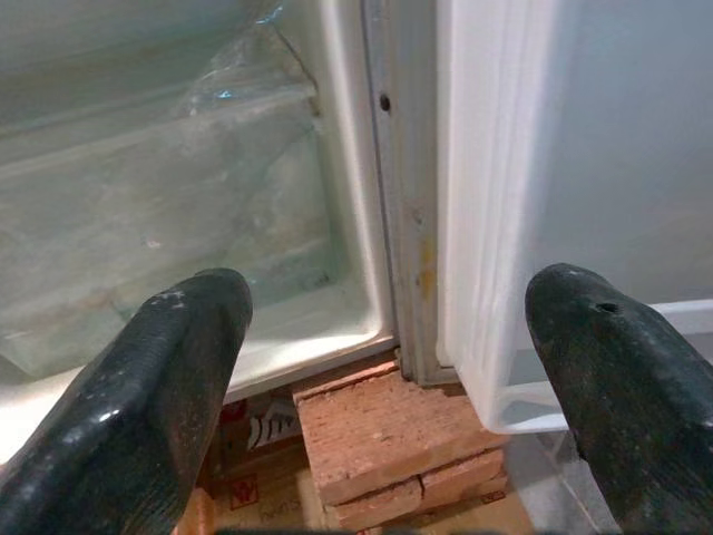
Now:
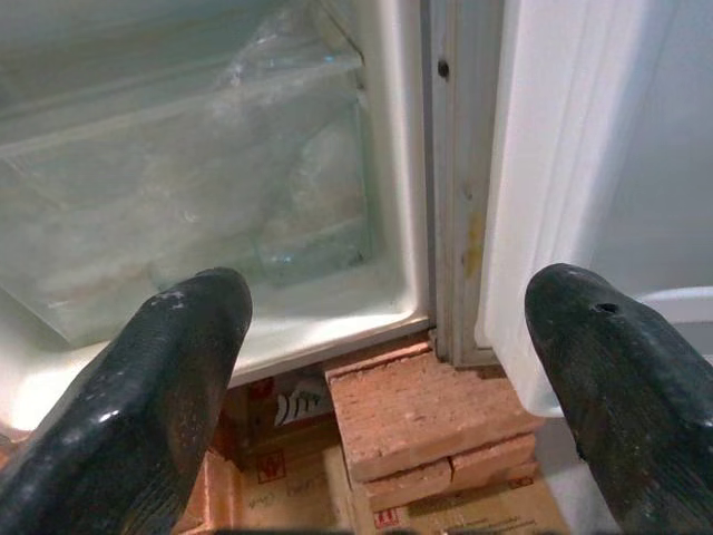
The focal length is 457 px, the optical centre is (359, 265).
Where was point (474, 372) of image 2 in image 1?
[440, 390]
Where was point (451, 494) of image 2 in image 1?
[424, 512]
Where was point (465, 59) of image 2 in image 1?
[404, 92]
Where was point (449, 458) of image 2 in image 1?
[419, 477]
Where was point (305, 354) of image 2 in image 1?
[274, 377]
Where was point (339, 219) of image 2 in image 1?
[303, 241]
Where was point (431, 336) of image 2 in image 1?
[397, 355]
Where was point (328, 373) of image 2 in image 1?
[296, 396]
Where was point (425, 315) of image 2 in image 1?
[390, 335]
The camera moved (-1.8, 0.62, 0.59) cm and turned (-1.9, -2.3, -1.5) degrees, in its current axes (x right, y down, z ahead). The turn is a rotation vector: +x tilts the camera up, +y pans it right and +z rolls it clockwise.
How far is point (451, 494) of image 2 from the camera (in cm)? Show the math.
Match in image 1: (424, 512)
Lens distortion: small
Corrected for the turn = (424, 512) rotated by (1.9, 2.3, 1.5) degrees = (435, 496)
Parallax in x = 435 - 451 = -16 px
Pixels from centre = 435 - 359 = 76 px
Depth = (focal length · move right - pixels from centre · move ahead) / parallax = (457 · (-1.8) - 76 · 0.59) / (-16) = (-822.6 - 44.84) / (-16) = -867.44 / (-16) = 54.2 cm
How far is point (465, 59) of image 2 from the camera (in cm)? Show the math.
Match in image 1: (404, 92)
Lens distortion: small
Corrected for the turn = (404, 92) rotated by (1.9, 2.3, 1.5) degrees = (428, 75)
Parallax in x = 428 - 465 = -37 px
Pixels from centre = 428 - 359 = 69 px
Depth = (focal length · move right - pixels from centre · move ahead) / parallax = (457 · (-1.8) - 69 · 0.59) / (-37) = (-822.6 - 40.71) / (-37) = -863.31 / (-37) = 23.3 cm
